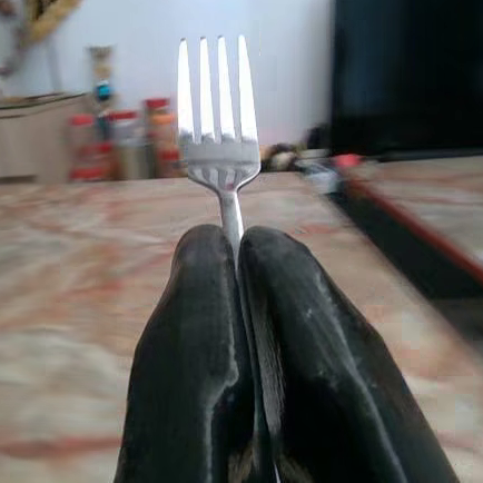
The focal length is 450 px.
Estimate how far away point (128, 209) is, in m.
0.80
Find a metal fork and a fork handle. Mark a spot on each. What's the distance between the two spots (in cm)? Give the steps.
Metal fork: pixel (222, 165), depth ≈ 12.3 cm
Fork handle: pixel (230, 216), depth ≈ 11.2 cm
Offset across the image ≈ 1.4 cm
Depth offset = 12.3 - 11.2 = 1.1 cm
Straight-line distance = sqrt(offset across the image^2 + depth offset^2) = sqrt(1.4^2 + 1.1^2) = 1.8 cm
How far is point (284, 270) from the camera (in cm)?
7.4
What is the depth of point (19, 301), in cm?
48.3
